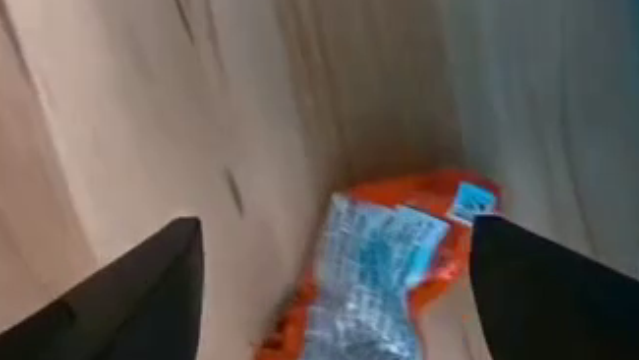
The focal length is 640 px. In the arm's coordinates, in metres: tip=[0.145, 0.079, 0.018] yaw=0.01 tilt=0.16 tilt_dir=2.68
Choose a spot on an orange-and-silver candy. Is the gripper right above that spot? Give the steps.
Orange-and-silver candy: pixel (356, 315)
Going straight down, the gripper lands at: (353, 202)
Error right in the picture ~ 0.002 m
Error up in the picture ~ -0.022 m
Picture right, in the arm's axes = (cos(yaw), sin(yaw)) = (cos(0.01), sin(0.01)) = (1.000, 0.010)
Picture up, in the arm's axes = (-sin(yaw), cos(yaw)) = (-0.010, 1.000)
Move = error right * picture right + error up * picture up = 0.002 * (1.000, 0.010) + (-0.022) * (-0.010, 1.000) = (0.002, -0.022) m
Target = tip + move = (0.145, 0.079) + (0.002, -0.022) = (0.147, 0.057) m
Length of the move = sqrt(0.002**2 + (-0.022)**2) = 0.022 m
Lined up (within 0.02 m)? 0.022 >= 0.02, so no
